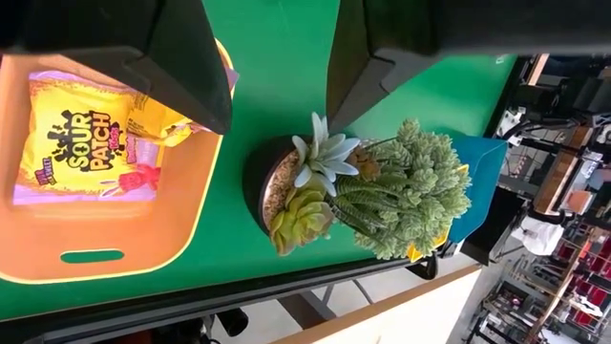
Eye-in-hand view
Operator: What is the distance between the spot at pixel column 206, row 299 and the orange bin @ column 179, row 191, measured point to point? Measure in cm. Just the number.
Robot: 14.3
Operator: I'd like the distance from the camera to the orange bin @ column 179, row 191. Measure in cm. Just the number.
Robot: 22.7
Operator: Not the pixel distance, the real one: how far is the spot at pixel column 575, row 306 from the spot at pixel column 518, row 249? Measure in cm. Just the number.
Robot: 85.8
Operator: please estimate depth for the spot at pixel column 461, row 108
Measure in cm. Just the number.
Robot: 53.9
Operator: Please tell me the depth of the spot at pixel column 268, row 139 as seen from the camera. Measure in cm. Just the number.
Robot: 30.3
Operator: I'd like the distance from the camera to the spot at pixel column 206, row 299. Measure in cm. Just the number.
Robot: 31.2
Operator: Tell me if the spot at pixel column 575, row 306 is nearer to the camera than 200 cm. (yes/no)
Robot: No.
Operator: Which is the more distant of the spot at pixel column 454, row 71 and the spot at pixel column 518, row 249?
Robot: spot at pixel column 518, row 249
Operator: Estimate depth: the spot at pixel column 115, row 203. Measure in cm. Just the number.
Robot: 23.3
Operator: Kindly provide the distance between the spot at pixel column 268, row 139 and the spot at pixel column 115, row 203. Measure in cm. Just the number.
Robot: 14.0
